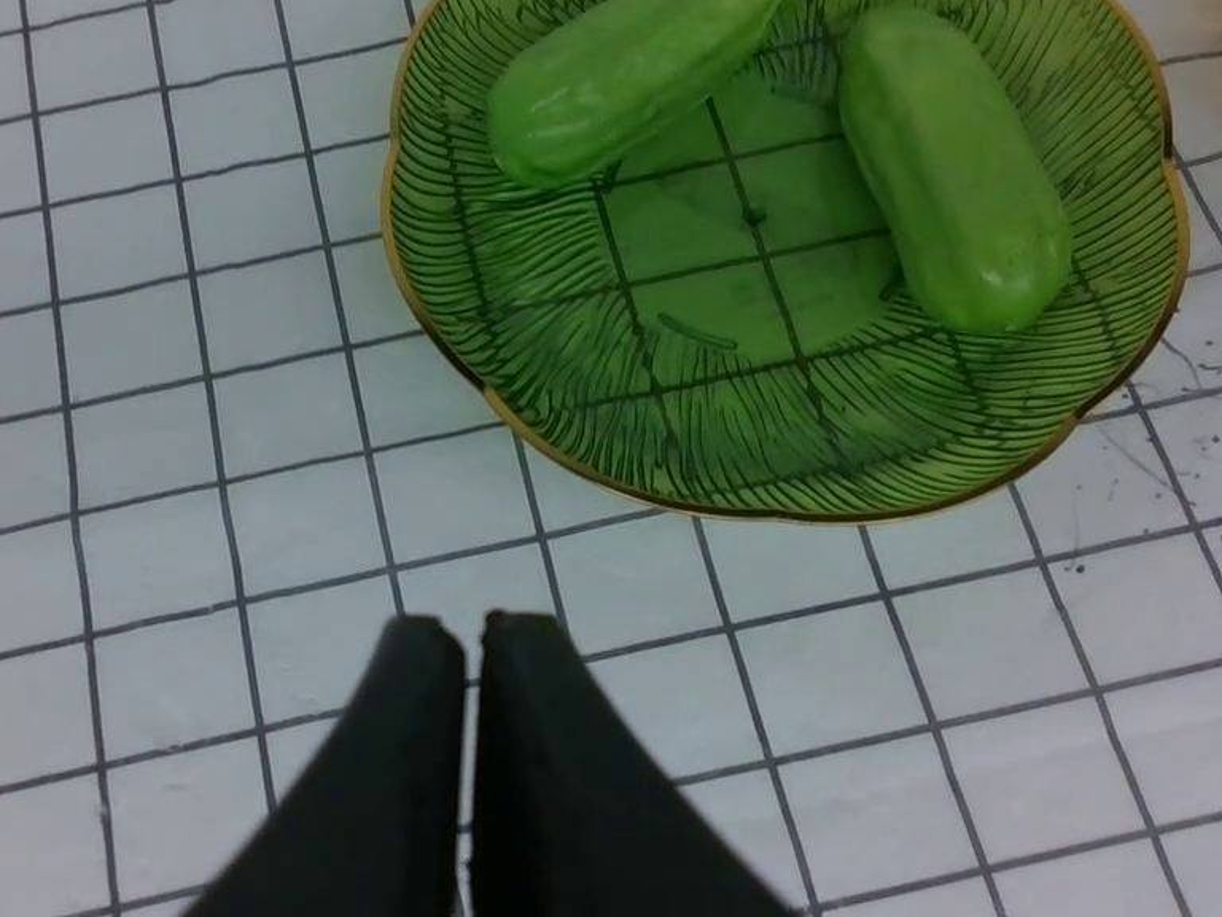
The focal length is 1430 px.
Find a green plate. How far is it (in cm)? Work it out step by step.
Pixel: (719, 406)
Edges: (384, 184), (1182, 192)
Apparent size = √((1182 − 384)² + (192 − 184)²) = 798 px
Real size ≈ 24.4 cm
Distance = focal length × real size ÷ apparent size = 1430 × 24.4 ÷ 798 = 43.7 cm
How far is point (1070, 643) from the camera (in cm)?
42.0
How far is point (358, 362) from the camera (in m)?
0.47
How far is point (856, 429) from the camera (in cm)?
44.9
